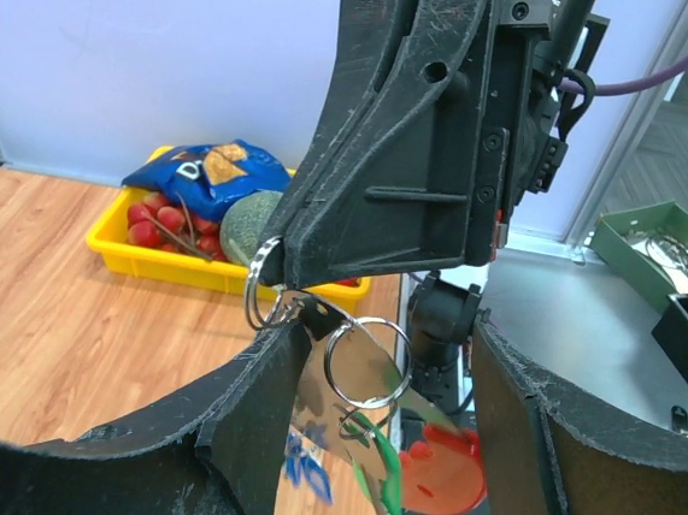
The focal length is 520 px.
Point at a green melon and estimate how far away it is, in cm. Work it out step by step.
Position in the image: (245, 219)
Edges: (229, 259), (259, 192)
Apparent size = sqrt((259 - 229)^2 + (259 - 192)^2) = 73 px
Real size: about 9.4 cm
Depth = focal length * real size / apparent size = 520 * 9.4 / 73 = 67.0 cm
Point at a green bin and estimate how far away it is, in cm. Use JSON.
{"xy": [664, 218], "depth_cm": 96.6}
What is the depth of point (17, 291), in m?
0.662
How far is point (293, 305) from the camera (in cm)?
13.9
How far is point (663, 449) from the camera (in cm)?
6.8
